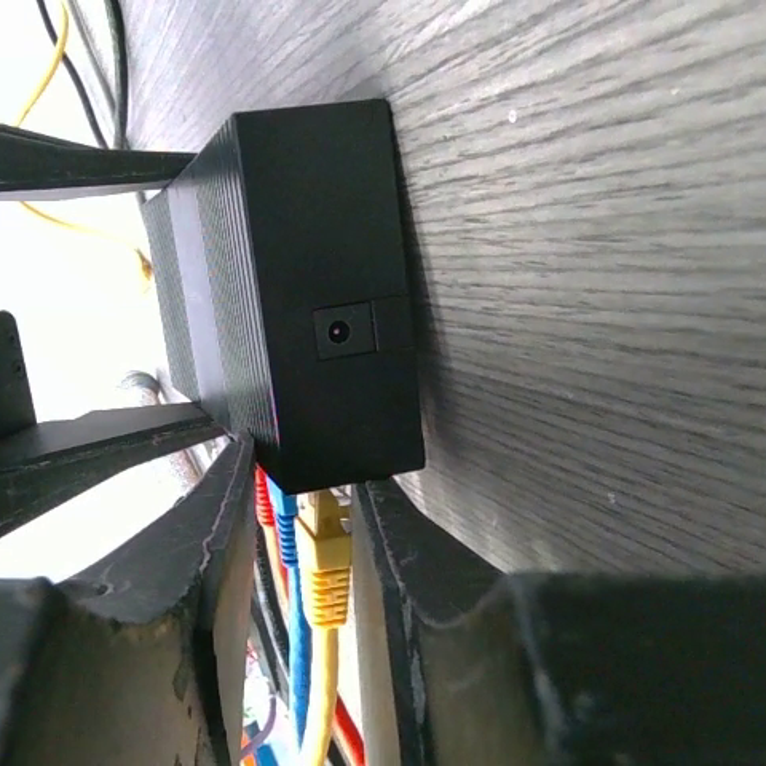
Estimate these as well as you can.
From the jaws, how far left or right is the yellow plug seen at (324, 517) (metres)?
Right: 0.004 m.

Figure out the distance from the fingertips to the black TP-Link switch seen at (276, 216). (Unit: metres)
0.057 m.

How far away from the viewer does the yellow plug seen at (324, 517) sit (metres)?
0.144 m.

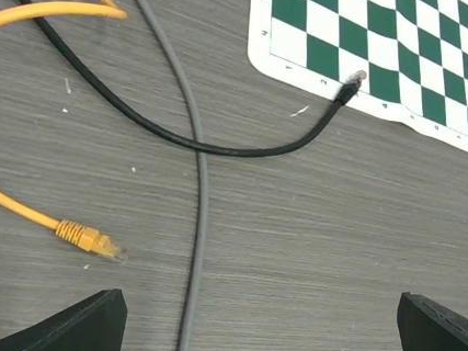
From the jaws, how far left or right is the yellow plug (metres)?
Left: 0.111 m.

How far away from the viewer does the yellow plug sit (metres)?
0.277 m.

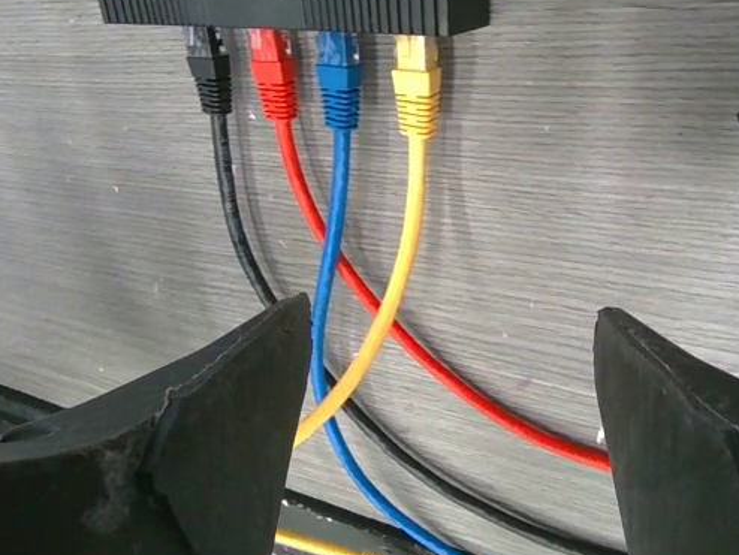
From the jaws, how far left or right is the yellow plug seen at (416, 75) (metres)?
Left: 0.010 m.

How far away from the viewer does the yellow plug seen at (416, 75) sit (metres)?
0.200 m.

